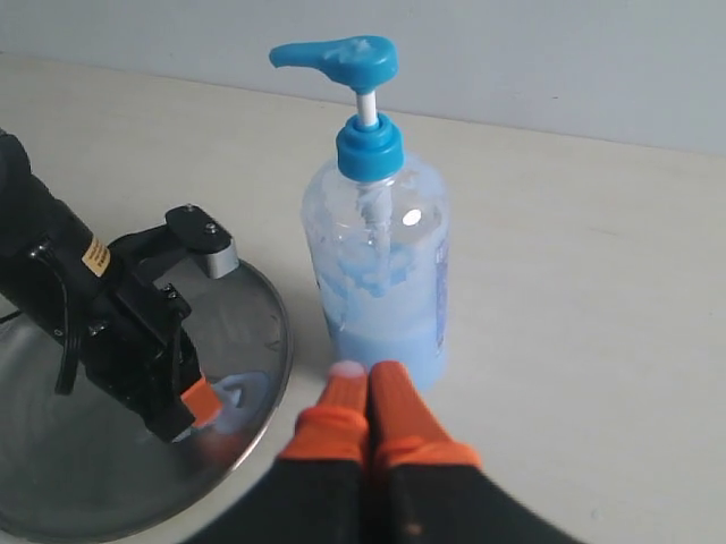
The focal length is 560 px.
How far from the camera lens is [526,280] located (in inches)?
17.97

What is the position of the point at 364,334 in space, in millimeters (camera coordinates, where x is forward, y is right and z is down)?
(335, 2, 51)

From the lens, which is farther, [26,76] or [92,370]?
[26,76]

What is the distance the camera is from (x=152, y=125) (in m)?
0.68

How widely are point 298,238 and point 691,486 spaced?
34.9 centimetres

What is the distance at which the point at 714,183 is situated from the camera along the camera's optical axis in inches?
19.99

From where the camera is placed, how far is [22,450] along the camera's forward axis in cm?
40.7

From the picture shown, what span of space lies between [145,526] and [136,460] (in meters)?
0.05

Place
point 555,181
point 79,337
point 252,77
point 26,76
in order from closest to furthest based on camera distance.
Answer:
point 79,337 → point 555,181 → point 252,77 → point 26,76

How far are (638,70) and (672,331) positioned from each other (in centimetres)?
23.6

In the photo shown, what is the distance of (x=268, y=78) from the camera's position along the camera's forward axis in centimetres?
67.8

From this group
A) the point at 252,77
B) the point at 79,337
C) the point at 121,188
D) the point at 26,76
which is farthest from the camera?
the point at 26,76

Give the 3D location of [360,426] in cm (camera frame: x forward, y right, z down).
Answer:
(9.1, 0.0, 2.9)

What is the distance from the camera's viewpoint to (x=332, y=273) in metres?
0.31

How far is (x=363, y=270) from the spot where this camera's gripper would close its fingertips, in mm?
178

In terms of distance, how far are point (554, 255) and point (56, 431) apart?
411mm

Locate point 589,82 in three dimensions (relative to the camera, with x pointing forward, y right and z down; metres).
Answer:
(0.525, 0.212, -0.156)

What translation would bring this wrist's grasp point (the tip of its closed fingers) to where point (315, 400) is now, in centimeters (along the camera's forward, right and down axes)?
(28.6, -3.5, 7.6)

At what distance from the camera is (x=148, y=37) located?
708 millimetres

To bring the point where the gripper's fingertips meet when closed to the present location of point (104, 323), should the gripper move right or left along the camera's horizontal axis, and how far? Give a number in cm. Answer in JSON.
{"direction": "left", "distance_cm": 14.1}

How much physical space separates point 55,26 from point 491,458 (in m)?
0.77

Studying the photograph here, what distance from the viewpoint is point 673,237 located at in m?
0.47

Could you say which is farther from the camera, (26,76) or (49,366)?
(26,76)

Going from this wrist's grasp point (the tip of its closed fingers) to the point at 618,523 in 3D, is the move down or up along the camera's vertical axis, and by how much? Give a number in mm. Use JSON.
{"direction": "down", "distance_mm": 126}

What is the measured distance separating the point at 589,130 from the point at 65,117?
24.34 inches

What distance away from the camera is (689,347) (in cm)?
40.1

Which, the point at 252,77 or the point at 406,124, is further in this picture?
the point at 252,77
